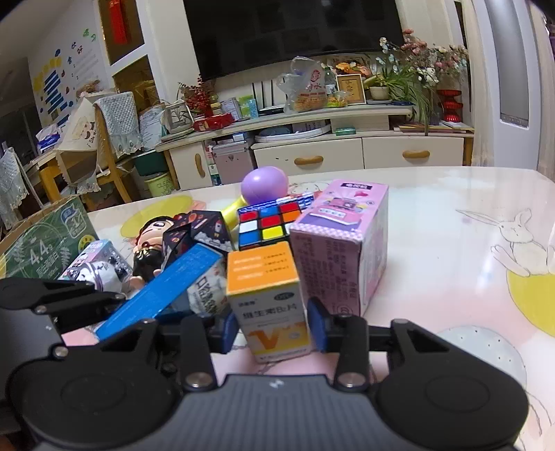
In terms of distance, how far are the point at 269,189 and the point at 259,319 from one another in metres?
0.135

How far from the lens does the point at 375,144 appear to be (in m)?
0.983

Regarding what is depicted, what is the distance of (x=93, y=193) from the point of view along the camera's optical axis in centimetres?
135.0

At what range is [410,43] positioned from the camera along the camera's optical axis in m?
0.826

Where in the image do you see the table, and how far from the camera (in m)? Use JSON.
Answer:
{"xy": [451, 215], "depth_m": 0.214}

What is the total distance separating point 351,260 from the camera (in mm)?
125

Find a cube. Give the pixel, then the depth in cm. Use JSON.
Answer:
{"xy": [265, 225], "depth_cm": 17.6}

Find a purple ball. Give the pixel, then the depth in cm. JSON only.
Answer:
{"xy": [265, 186], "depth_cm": 21.5}

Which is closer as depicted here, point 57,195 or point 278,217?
point 278,217

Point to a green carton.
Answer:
[45,238]

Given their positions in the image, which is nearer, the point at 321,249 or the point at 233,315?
the point at 233,315

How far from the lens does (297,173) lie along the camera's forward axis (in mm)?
1134

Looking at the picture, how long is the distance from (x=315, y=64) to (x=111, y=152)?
114.3 cm

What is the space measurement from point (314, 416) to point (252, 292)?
5.8 centimetres

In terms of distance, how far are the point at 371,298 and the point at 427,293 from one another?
40mm

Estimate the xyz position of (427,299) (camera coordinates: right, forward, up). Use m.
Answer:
(0.099, 0.147, -0.037)

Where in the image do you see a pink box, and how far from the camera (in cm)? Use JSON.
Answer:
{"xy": [343, 238], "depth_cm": 12.0}

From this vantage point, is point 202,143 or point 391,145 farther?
point 202,143

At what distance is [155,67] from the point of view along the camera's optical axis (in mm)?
1173

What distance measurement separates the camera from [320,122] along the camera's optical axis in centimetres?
104.8

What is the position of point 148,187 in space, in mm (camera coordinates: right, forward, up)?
(-792, 1420, 346)

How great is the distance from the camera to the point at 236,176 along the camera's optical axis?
1197mm
